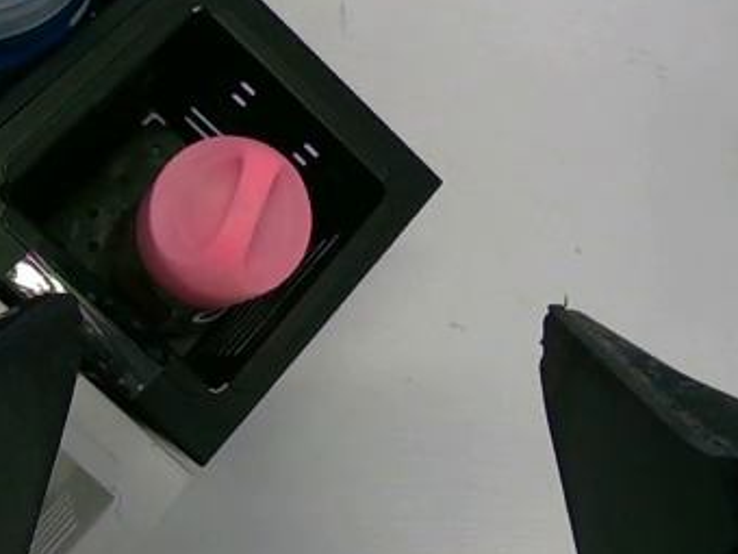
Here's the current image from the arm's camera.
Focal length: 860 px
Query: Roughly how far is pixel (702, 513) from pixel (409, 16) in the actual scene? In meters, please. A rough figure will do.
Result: About 0.35 meters
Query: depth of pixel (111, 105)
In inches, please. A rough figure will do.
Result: About 9 inches
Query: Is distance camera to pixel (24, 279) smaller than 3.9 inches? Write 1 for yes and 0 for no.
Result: 0
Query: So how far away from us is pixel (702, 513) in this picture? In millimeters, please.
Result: About 85 millimeters
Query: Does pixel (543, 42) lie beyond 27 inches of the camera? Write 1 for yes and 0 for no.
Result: 0
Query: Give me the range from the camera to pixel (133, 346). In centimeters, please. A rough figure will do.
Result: About 22 centimeters
